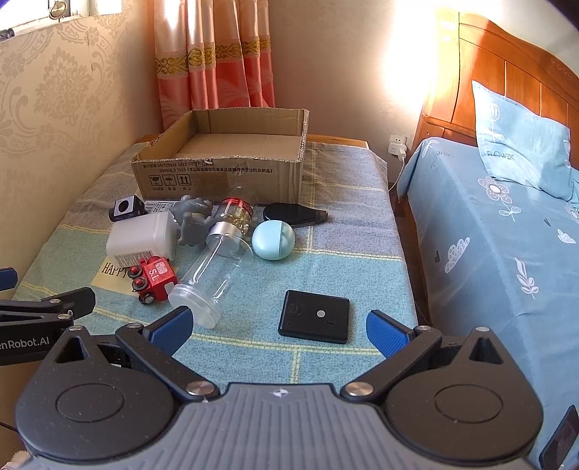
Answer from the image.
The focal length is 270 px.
The picture puts pixel (480, 273) at a depth of 52.1 centimeters.
The picture puts pixel (418, 175) at a depth of 97.2 centimeters.
The picture puts pixel (433, 418) at a depth of 4.2 centimeters.
The picture puts pixel (132, 139) at a depth of 56.8 centimeters.
